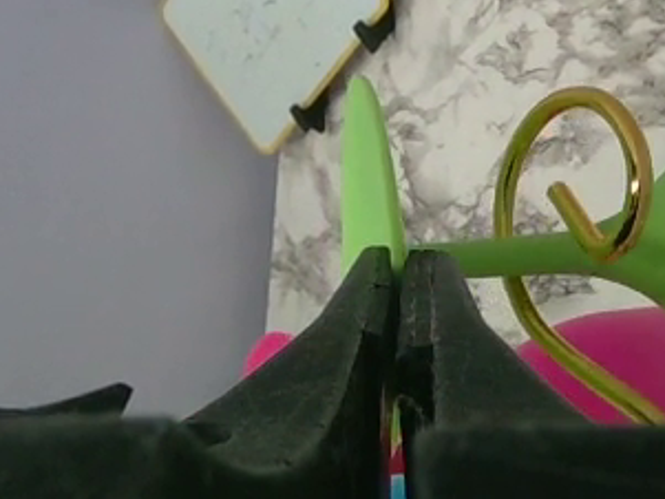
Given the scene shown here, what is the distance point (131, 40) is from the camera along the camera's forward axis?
98.2cm

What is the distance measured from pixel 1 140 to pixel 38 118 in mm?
43

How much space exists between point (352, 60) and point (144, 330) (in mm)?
389

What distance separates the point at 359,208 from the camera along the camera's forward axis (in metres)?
0.173

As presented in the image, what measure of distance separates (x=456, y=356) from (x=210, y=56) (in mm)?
899

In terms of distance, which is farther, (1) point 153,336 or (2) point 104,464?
(1) point 153,336

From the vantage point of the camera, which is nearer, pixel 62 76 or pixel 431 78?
pixel 431 78

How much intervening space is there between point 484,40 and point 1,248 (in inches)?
22.36

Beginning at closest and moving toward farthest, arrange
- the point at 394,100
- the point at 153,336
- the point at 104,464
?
the point at 104,464, the point at 394,100, the point at 153,336

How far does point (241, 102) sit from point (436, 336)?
2.871 feet

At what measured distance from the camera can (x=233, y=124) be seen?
40.72 inches

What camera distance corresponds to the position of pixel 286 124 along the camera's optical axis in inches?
36.09

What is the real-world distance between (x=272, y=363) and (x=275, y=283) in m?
0.909

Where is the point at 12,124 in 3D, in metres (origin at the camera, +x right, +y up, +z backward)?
(-0.330, 0.132, -0.941)

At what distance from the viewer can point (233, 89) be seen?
37.50 inches

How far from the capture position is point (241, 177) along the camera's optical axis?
1.043 meters

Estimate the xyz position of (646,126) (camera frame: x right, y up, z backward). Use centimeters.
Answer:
(18.3, 7.1, -48.7)

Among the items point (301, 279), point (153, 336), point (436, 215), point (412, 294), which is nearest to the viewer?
point (412, 294)

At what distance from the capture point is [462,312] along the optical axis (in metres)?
0.110

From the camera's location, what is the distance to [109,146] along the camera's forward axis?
98.1 cm

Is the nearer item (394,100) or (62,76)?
(394,100)

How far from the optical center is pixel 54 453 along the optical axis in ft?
0.119

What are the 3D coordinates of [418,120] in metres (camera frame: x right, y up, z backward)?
(0.073, 0.109, -0.727)
